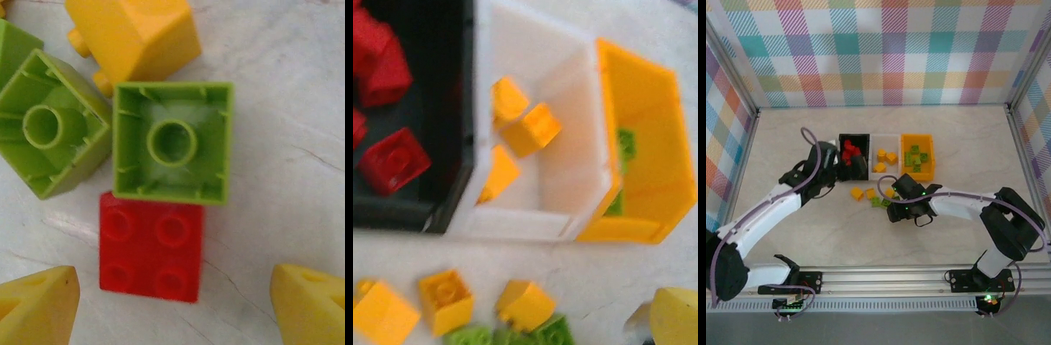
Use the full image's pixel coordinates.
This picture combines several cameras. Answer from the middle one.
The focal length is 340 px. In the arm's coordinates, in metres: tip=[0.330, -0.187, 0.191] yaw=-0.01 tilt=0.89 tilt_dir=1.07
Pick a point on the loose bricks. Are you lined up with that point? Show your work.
Loose bricks: at (447, 303)
Going straight down, the gripper lands at: (363, 295)
Offset right in the picture ≈ 0.060 m
Offset up in the picture ≈ -0.007 m
Picture right, in the arm's axes = (cos(yaw), sin(yaw)) = (cos(-0.01), sin(-0.01)) = (1.000, -0.010)
Picture up, in the arm's axes = (-sin(yaw), cos(yaw)) = (0.010, 1.000)
Move = offset right × picture right + offset up × picture up = 0.060 × (1.000, -0.010) + (-0.007) × (0.010, 1.000) = (0.060, -0.008) m
New position = tip + move = (0.330, -0.187) + (0.060, -0.008) = (0.390, -0.195) m
Length of the move = √(0.060² + (-0.008)²) = 0.061 m
Lined up (within 0.02 m)? 0.061 ≥ 0.02, so no
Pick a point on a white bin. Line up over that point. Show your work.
White bin: at (516, 223)
Going straight down, the gripper lands at: (363, 295)
Offset right in the picture ≈ 0.108 m
Offset up in the picture ≈ 0.051 m
Picture right, in the arm's axes = (cos(yaw), sin(yaw)) = (cos(-0.01), sin(-0.01)) = (1.000, -0.010)
Picture up, in the arm's axes = (-sin(yaw), cos(yaw)) = (0.010, 1.000)
Move = offset right × picture right + offset up × picture up = 0.108 × (1.000, -0.010) + 0.051 × (0.010, 1.000) = (0.109, 0.050) m
New position = tip + move = (0.330, -0.187) + (0.109, 0.050) = (0.439, -0.137) m
Length of the move = √(0.109² + 0.050²) = 0.120 m
Already lined up (within 0.02 m)? 0.120 ≥ 0.02, so no
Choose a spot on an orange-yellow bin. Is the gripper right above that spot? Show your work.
Orange-yellow bin: at (654, 143)
Going straight down, the gripper lands at: (363, 295)
Offset right in the picture ≈ 0.285 m
Offset up in the picture ≈ 0.148 m
Picture right, in the arm's axes = (cos(yaw), sin(yaw)) = (cos(-0.01), sin(-0.01)) = (1.000, -0.010)
Picture up, in the arm's axes = (-sin(yaw), cos(yaw)) = (0.010, 1.000)
Move = offset right × picture right + offset up × picture up = 0.285 × (1.000, -0.010) + 0.148 × (0.010, 1.000) = (0.286, 0.145) m
New position = tip + move = (0.330, -0.187) + (0.286, 0.145) = (0.616, -0.042) m
Length of the move = √(0.286² + 0.145²) = 0.321 m
Lined up (within 0.02 m)? 0.321 ≥ 0.02, so no
